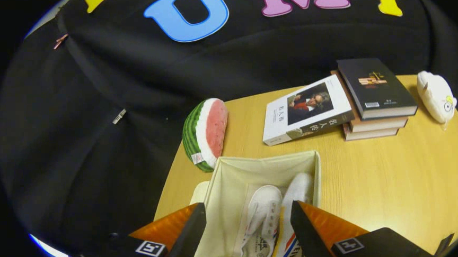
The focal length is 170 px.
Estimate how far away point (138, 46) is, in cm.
55.0
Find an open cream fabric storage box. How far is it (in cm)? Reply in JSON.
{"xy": [229, 190], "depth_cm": 39.0}
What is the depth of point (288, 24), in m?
0.494
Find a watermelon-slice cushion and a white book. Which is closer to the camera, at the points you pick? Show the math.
Watermelon-slice cushion: pixel (205, 133), depth ≈ 52.7 cm
White book: pixel (306, 110), depth ≈ 45.1 cm
Comparison: 45.1 < 52.7
Answer: white book
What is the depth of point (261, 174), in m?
0.376
